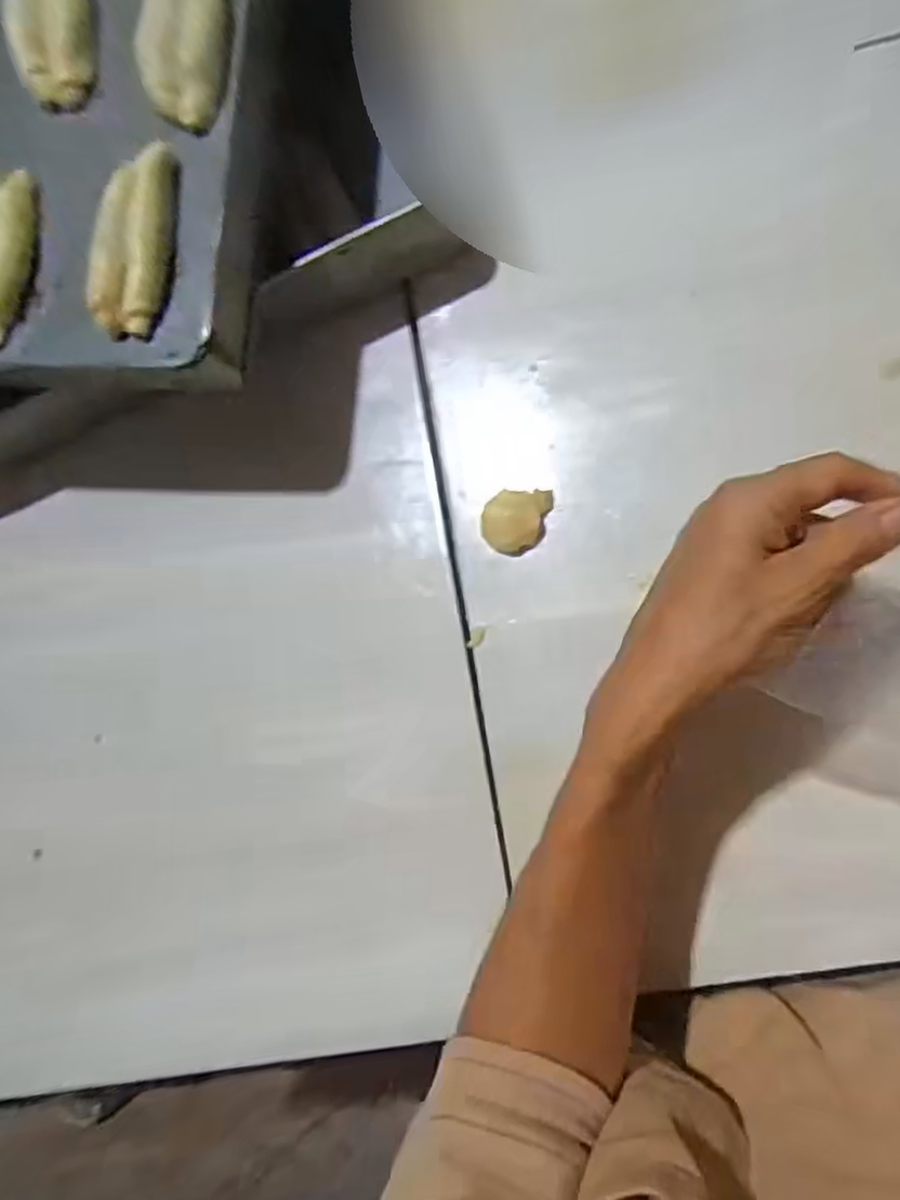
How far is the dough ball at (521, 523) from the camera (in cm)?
42.2
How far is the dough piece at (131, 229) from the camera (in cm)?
39.7
